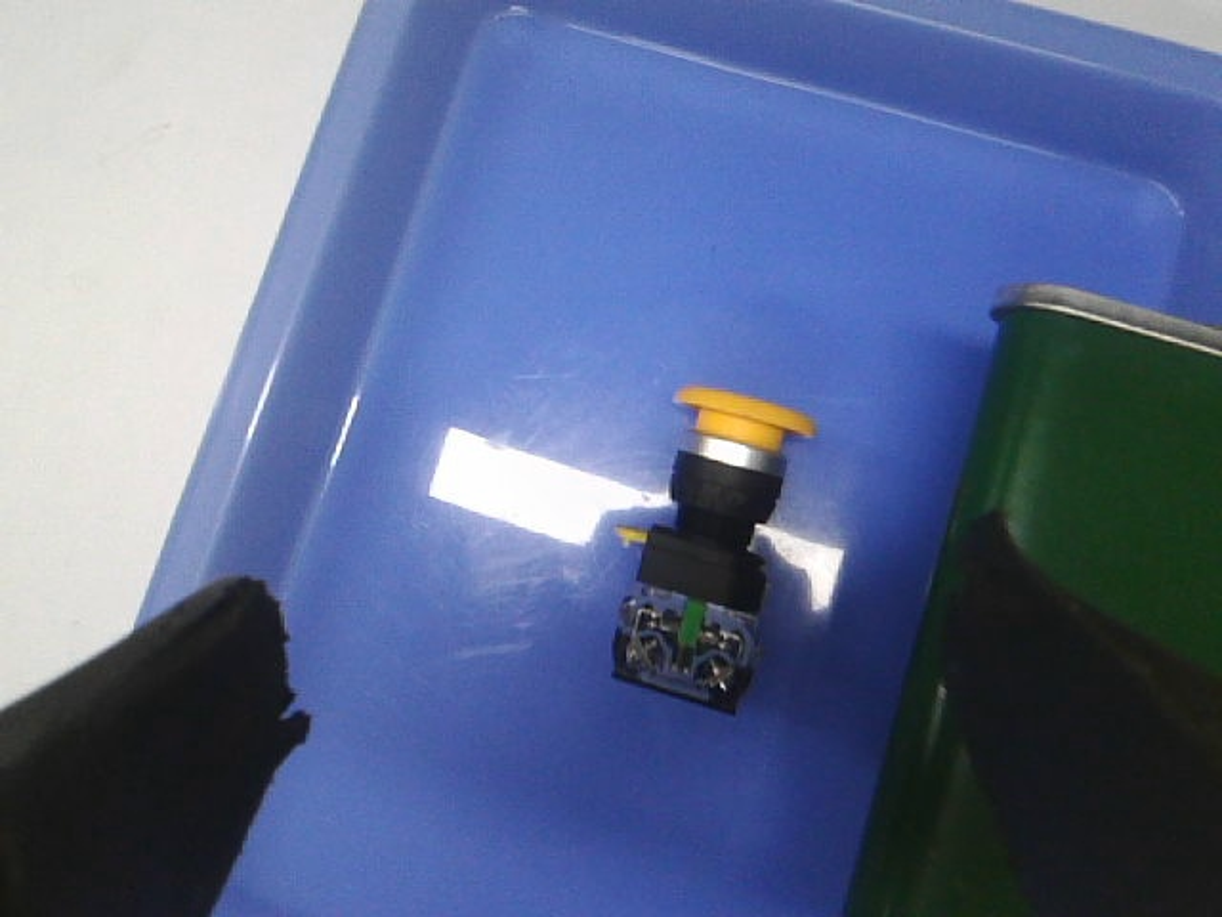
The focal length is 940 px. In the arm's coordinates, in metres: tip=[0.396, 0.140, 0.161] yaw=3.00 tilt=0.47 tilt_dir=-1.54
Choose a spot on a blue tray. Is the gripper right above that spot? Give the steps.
Blue tray: at (569, 211)
Going straight down, the gripper lands at: (638, 603)
Offset right in the picture ≈ -0.025 m
Offset up in the picture ≈ 0.112 m
Picture right, in the arm's axes = (cos(yaw), sin(yaw)) = (cos(3.00), sin(3.00)) = (-0.990, 0.141)
Picture up, in the arm's axes = (-sin(yaw), cos(yaw)) = (-0.141, -0.990)
Move = offset right * picture right + offset up * picture up = -0.025 * (-0.990, 0.141) + 0.112 * (-0.141, -0.990) = (0.009, -0.114) m
Target = tip + move = (0.396, 0.140) + (0.009, -0.114) = (0.405, 0.026) m
Length of the move = sqrt(0.009^2 + (-0.114)^2) = 0.114 m
Lined up (within 0.02 m)? 0.114 >= 0.02, so no
